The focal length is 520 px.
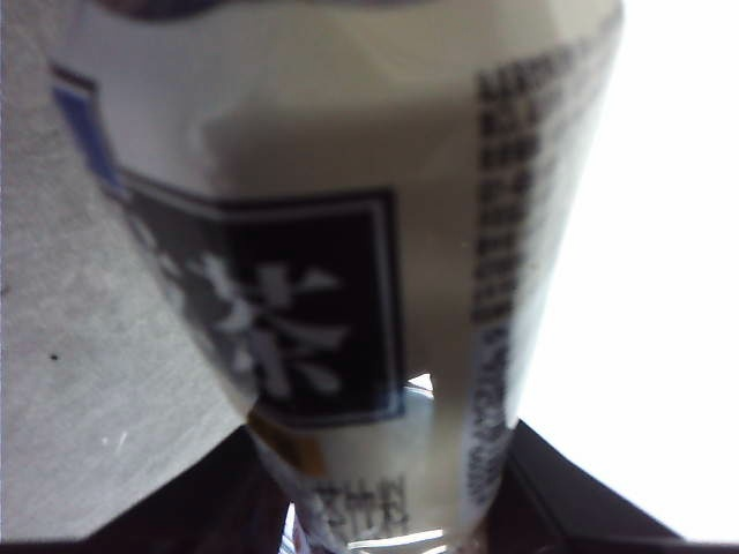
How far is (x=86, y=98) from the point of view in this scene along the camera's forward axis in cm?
7.1

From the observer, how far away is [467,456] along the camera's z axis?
0.076 m

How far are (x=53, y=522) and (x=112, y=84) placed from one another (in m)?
0.364

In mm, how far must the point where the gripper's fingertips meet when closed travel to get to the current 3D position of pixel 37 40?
171

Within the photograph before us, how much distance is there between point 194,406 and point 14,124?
10.25 inches

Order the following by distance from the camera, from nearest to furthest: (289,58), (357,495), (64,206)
1. (289,58)
2. (357,495)
3. (64,206)

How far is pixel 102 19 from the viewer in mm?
64

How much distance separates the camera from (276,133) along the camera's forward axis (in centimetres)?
4.9

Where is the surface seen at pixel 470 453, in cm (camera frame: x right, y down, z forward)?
(1.3, 2.6, 7.6)

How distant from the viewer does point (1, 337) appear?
0.752 ft

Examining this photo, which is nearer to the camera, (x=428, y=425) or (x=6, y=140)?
(x=428, y=425)

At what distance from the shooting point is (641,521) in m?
0.069

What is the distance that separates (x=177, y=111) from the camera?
0.178 ft

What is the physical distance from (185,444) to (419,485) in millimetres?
398

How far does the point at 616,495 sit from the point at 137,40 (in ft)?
0.280

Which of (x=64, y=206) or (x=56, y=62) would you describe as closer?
(x=56, y=62)

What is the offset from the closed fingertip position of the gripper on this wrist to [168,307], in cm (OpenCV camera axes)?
(-12.6, -1.1, 18.7)

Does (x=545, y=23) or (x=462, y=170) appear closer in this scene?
(x=462, y=170)

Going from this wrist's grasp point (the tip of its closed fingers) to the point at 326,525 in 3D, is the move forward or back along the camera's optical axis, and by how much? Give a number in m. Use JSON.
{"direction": "back", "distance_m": 0.046}

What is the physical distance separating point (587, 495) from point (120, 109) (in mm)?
81

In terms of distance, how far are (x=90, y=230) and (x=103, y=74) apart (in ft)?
0.660

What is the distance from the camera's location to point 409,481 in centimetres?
6.8

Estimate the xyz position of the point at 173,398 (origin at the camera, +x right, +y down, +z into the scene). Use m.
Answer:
(-0.144, 0.087, 0.367)

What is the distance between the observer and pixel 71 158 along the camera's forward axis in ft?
0.696

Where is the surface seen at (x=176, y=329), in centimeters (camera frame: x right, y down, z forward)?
(-12.8, 3.4, 32.9)

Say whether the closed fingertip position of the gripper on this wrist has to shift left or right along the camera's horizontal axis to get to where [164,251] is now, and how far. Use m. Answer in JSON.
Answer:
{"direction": "left", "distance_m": 0.025}

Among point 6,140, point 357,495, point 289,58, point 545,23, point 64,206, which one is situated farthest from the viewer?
point 64,206
